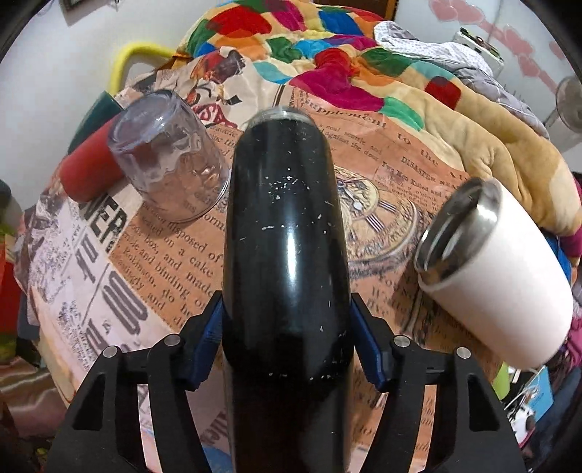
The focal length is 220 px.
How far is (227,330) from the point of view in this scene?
90mm

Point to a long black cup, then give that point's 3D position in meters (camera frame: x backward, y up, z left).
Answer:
(287, 255), at (-0.092, -0.006, -0.001)

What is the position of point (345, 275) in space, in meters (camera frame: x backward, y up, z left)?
(-0.100, -0.016, -0.028)

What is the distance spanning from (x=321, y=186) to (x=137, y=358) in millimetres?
115

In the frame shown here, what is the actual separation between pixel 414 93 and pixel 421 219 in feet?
1.22

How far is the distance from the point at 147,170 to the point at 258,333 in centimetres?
11.5

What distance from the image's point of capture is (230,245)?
10.6cm

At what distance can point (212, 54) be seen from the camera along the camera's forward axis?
0.32 metres

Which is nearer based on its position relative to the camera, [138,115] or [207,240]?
[138,115]

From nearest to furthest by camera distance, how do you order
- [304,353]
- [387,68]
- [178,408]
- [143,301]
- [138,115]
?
[178,408], [304,353], [138,115], [143,301], [387,68]

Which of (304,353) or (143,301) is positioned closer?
(304,353)

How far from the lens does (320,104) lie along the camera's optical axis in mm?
319

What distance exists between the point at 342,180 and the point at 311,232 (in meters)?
0.10

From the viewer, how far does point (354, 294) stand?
10.5 centimetres

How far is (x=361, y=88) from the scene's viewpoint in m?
0.35

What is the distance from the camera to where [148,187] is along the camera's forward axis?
0.419 ft

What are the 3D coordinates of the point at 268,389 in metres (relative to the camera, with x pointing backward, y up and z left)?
(-0.072, -0.056, 0.006)

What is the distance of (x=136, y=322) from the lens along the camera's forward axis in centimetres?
14.9

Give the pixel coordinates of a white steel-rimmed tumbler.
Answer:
(498, 269)
